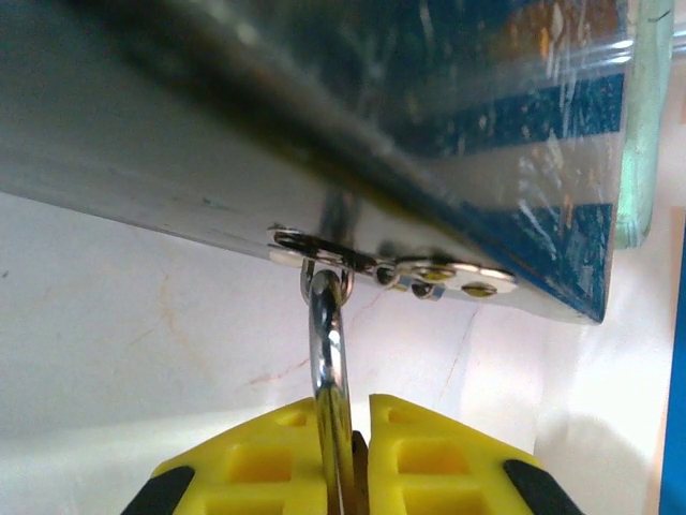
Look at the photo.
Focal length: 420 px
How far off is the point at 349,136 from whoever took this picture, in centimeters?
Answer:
~4.2cm
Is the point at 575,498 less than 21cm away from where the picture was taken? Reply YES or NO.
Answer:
NO
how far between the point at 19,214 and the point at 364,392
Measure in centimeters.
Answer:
~14.3cm
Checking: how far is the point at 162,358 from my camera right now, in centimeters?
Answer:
~10.5cm
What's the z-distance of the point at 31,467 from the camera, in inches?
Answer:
~3.3in
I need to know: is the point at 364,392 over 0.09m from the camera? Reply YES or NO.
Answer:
YES
